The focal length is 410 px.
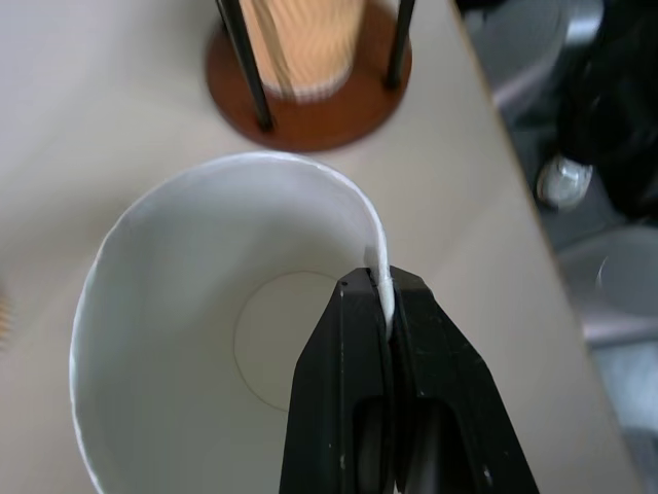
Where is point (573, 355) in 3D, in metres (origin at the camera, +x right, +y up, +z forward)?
(0.111, -0.048, 0.183)

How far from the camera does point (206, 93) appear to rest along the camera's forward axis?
0.222m

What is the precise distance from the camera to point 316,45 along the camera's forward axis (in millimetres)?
182

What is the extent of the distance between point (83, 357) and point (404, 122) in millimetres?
184

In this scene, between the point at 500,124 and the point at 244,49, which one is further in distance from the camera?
the point at 500,124

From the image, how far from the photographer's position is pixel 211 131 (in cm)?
21.6

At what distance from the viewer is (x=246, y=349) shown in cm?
14.3

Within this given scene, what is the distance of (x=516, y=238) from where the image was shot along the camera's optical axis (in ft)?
0.649

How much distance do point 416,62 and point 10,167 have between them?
227 millimetres

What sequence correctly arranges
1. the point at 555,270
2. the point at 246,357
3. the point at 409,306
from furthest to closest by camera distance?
the point at 555,270
the point at 246,357
the point at 409,306

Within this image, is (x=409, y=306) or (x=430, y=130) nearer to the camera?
(x=409, y=306)

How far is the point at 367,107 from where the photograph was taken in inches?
8.22

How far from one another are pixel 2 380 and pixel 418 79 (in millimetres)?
255

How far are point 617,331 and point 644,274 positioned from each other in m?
0.054

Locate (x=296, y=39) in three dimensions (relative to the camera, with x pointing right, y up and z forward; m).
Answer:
(-0.014, 0.092, 0.176)

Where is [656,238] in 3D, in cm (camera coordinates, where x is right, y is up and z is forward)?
(23.7, 0.8, 28.9)

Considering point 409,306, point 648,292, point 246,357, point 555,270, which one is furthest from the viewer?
point 648,292

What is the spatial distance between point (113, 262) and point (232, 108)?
5.83 inches

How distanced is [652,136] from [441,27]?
0.202m

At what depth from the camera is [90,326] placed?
3.24 inches

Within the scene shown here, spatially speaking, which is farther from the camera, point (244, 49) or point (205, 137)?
point (205, 137)

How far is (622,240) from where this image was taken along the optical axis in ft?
0.993

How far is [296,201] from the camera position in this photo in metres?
0.099
